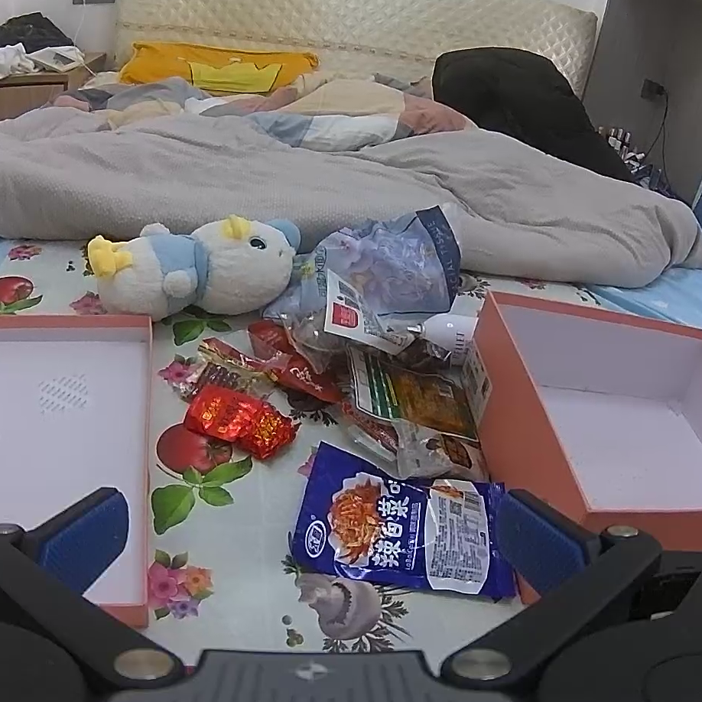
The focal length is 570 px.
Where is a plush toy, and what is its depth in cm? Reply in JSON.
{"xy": [232, 265], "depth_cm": 62.4}
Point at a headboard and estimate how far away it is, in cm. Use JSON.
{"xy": [368, 13], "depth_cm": 177.4}
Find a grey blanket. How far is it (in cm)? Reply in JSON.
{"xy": [49, 172], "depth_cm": 73.1}
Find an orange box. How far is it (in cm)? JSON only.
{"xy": [619, 417], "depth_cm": 63.0}
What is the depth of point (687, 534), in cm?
36.3
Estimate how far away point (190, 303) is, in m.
0.641
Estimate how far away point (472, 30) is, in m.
1.807
